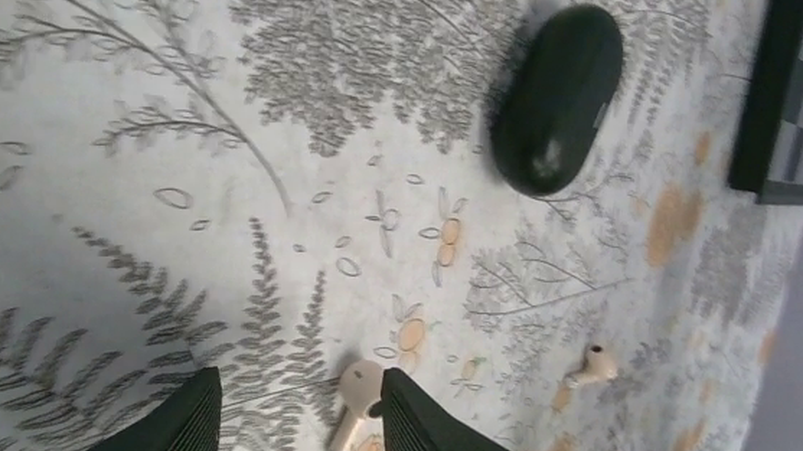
[INFO] the beige earbud at (362,373) fingertip range: 0.040 m
